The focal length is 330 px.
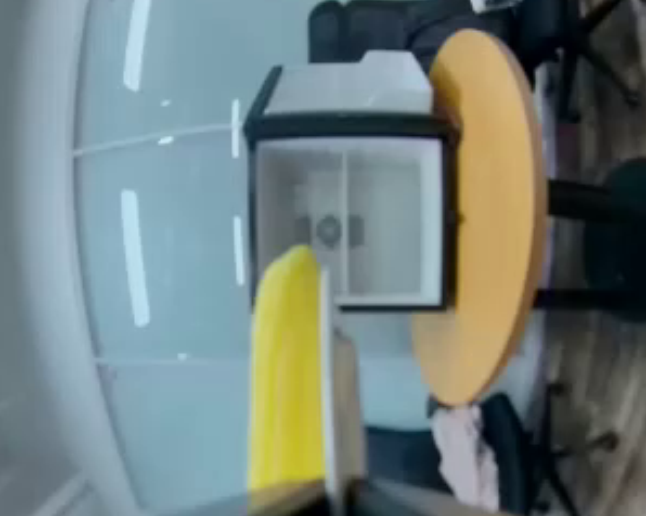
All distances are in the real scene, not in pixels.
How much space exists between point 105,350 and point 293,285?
179.0 cm

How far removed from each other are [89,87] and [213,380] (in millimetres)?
1578

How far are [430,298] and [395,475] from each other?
3.259 feet

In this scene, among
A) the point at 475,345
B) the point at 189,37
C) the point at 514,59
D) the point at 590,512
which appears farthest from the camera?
the point at 189,37

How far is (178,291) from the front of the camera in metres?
1.43

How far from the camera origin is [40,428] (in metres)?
1.53

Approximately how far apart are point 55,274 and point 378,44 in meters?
1.84

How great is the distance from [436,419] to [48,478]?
255.2cm

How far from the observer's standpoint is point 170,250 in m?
1.42

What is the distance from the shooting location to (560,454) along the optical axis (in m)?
0.96

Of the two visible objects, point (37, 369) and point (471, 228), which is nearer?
point (471, 228)

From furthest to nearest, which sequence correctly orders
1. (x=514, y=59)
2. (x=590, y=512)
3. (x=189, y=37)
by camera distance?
(x=189, y=37), (x=590, y=512), (x=514, y=59)

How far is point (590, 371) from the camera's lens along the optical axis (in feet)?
3.22

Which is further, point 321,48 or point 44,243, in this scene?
point 44,243

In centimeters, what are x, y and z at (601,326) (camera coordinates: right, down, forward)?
(103.3, 21.0, 96.5)

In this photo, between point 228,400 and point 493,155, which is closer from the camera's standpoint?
point 493,155

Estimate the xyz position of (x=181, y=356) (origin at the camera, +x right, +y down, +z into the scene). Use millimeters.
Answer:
(-682, 449, 1440)

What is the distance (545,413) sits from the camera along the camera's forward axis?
3.618 ft

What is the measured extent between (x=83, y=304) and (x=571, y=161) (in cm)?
235.9

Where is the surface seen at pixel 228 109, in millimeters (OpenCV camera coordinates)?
(-400, -644, 1372)

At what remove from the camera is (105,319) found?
4.802ft

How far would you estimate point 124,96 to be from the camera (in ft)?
4.60

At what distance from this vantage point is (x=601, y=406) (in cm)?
88.9
